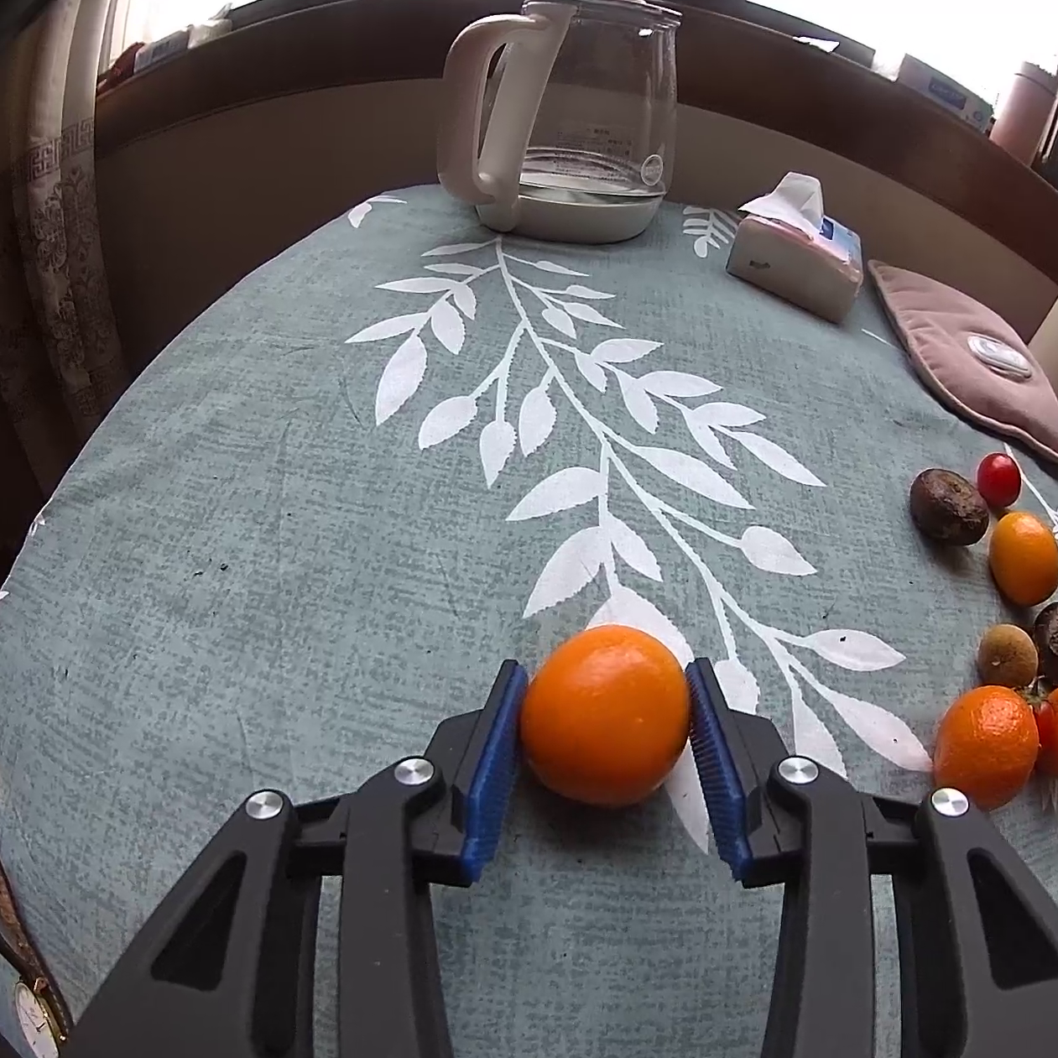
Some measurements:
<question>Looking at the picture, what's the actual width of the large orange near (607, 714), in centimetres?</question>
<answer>4 centimetres</answer>
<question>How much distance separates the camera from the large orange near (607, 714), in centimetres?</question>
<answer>10 centimetres</answer>
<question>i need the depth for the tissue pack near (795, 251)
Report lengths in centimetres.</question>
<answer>29 centimetres</answer>
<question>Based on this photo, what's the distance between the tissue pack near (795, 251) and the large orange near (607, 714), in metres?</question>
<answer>0.33 metres</answer>
